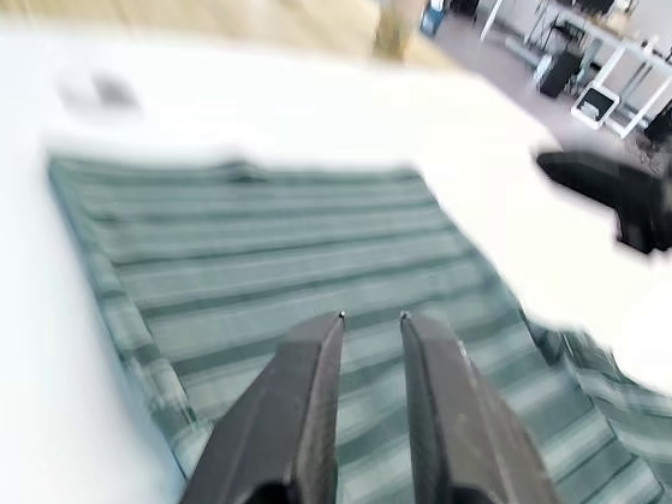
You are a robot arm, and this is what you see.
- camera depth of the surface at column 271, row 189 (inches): 13.0
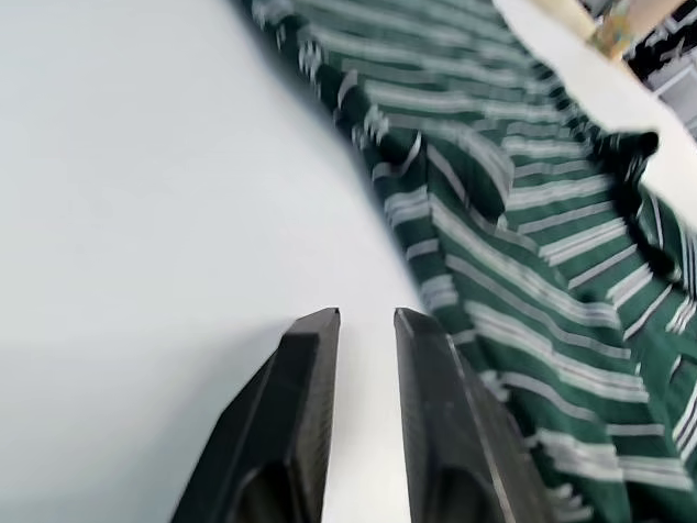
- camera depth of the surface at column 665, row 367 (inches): 7.5
